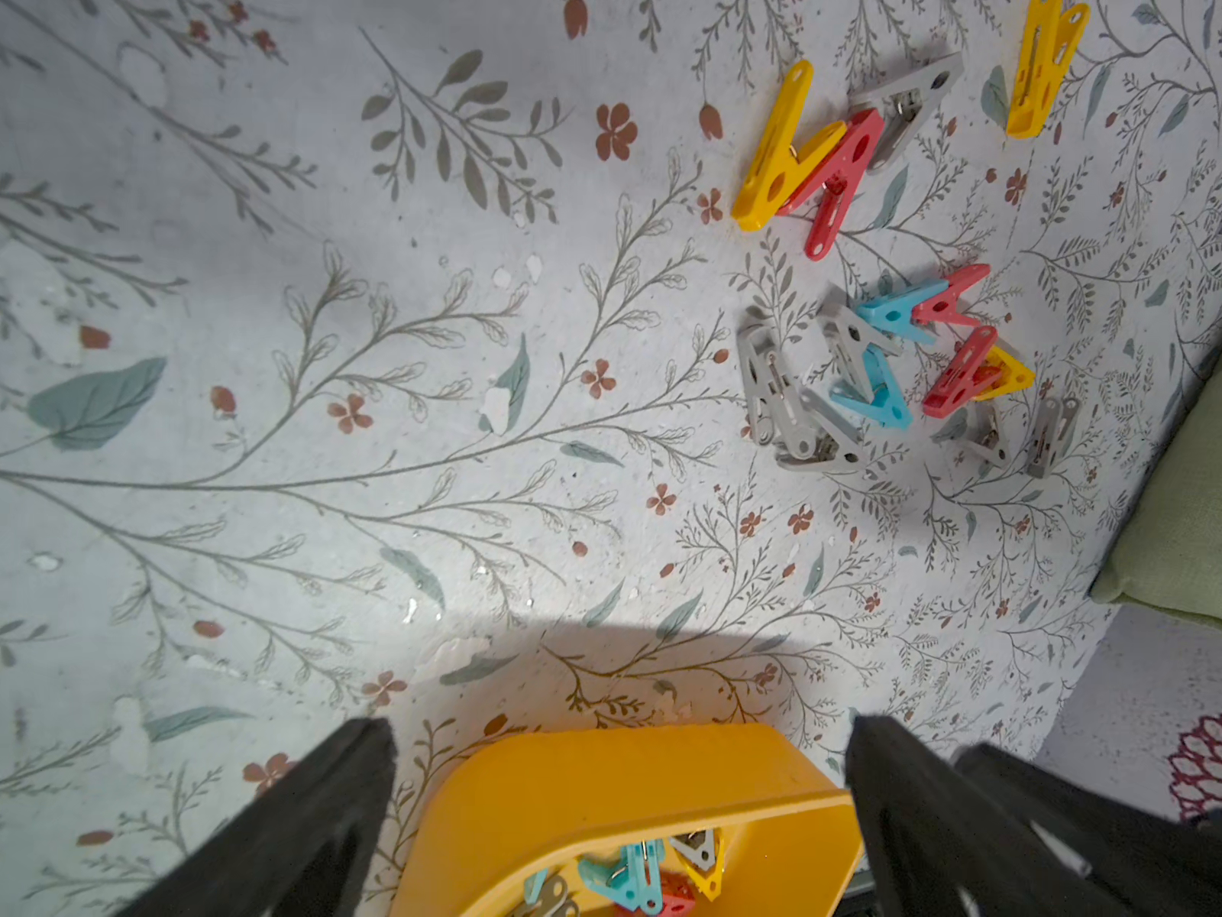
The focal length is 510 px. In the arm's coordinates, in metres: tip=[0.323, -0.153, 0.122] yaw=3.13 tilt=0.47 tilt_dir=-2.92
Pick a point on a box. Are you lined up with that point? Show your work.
Box: at (609, 782)
Where the gripper would land: (496, 492)
Gap right in the picture ~ 0.027 m
Gap up in the picture ~ -0.115 m
Picture right, in the arm's axes = (cos(yaw), sin(yaw)) = (cos(3.13), sin(3.13)) = (-1.000, 0.012)
Picture up, in the arm's axes = (-sin(yaw), cos(yaw)) = (-0.012, -1.000)
Move = gap right * picture right + gap up * picture up = 0.027 * (-1.000, 0.012) + (-0.115) * (-0.012, -1.000) = (-0.026, 0.115) m
New position = tip + move = (0.323, -0.153) + (-0.026, 0.115) = (0.297, -0.038) m
Length of the move = sqrt((-0.026)**2 + 0.115**2) = 0.118 m
Lined up (within 0.02 m)? 0.118 >= 0.02, so no
